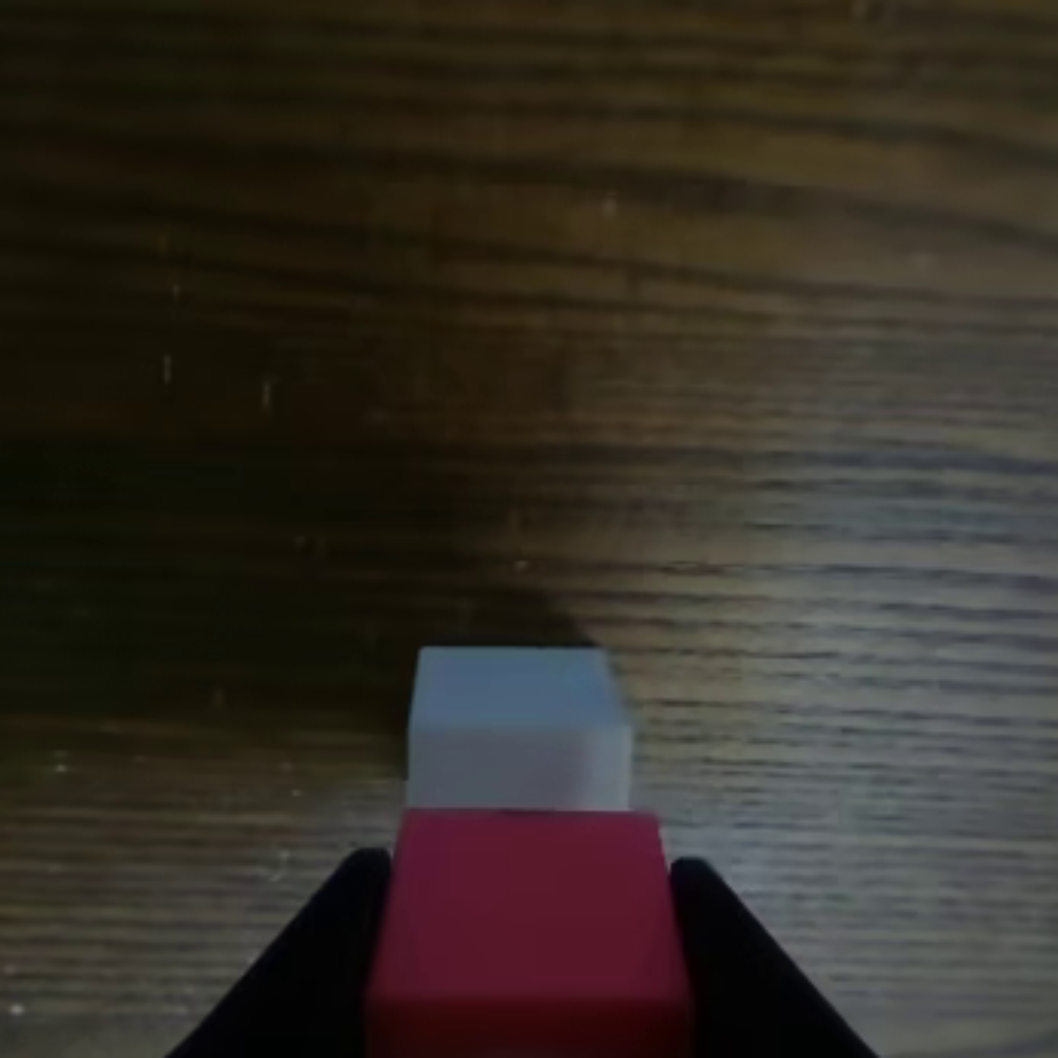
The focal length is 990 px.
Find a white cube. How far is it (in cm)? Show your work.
Pixel: (519, 733)
Edges: (410, 728), (632, 728)
Apparent span = 632 - 410 = 222 px
Physical span ≈ 2.6 cm
Depth = focal length * physical span / apparent span = 990 * 2.6 / 222 = 11.6 cm
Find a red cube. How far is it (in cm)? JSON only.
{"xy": [519, 934], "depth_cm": 8.3}
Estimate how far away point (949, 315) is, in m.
0.131
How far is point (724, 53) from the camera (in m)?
0.122
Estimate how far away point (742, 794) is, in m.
0.146
